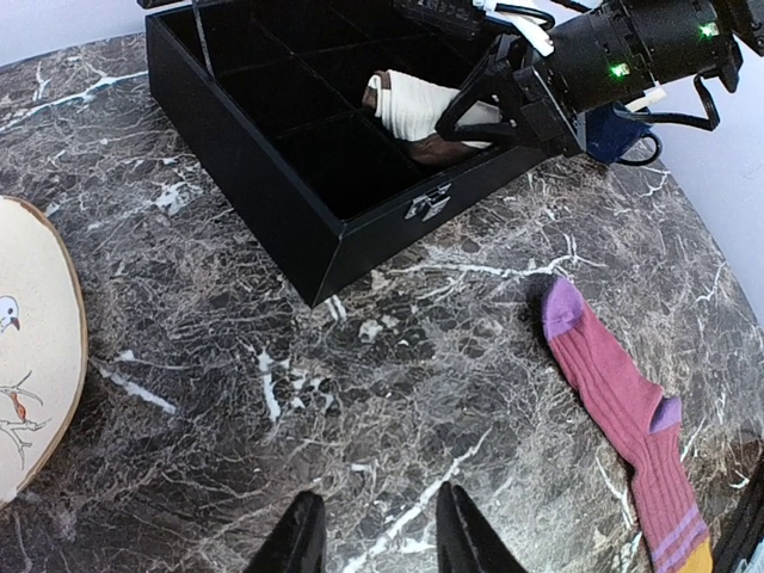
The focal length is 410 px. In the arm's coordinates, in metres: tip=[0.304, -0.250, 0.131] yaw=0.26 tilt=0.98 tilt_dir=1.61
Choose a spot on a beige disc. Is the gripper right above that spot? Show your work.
Beige disc: pixel (30, 346)
Spot straight below the gripper: (306, 502)
Error right in the picture ≈ -0.162 m
Error up in the picture ≈ 0.059 m
Picture right, in the arm's axes = (cos(yaw), sin(yaw)) = (cos(0.26), sin(0.26)) = (0.966, 0.257)
Picture up, in the arm's axes = (-sin(yaw), cos(yaw)) = (-0.257, 0.966)
Move = error right * picture right + error up * picture up = -0.162 * (0.966, 0.257) + 0.059 * (-0.257, 0.966) = (-0.172, 0.015) m
Target = tip + move = (0.304, -0.250) + (-0.172, 0.015) = (0.132, -0.235) m
Length of the move = sqrt((-0.172)^2 + 0.015^2) = 0.173 m
Lined up (within 0.02 m)? 0.173 >= 0.02, so no
